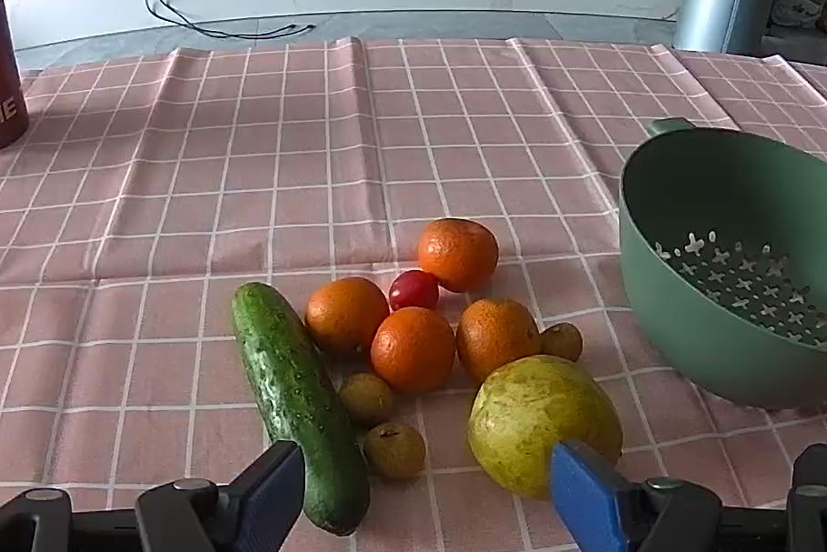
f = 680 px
From the lens, the red tomato near (414,286) is about thirty-seven centimetres away.
From the image, the width of the green cucumber is estimated at four centimetres.
As the crow flies, the green cucumber near (293,389) to the red tomato near (414,286) is ten centimetres.
